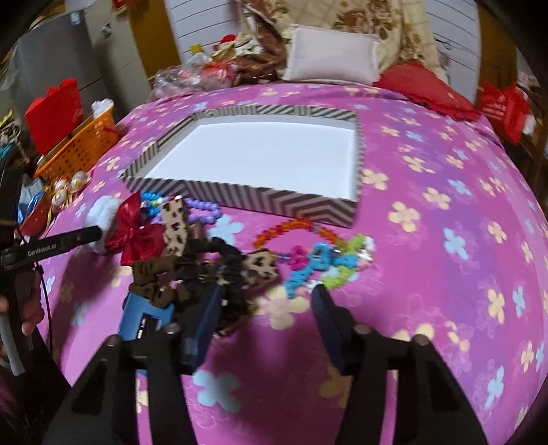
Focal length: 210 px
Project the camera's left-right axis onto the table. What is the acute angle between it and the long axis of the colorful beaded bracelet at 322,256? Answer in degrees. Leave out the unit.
20
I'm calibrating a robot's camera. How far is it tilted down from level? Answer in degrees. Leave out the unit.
50
